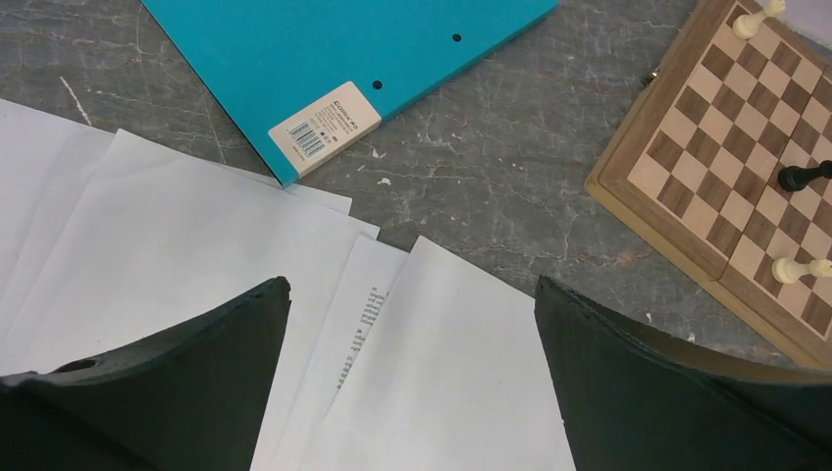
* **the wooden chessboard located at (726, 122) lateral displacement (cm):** 30 to the right
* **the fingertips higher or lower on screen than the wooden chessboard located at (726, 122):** lower
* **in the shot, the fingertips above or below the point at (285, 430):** above
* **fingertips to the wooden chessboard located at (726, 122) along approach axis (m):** 0.26
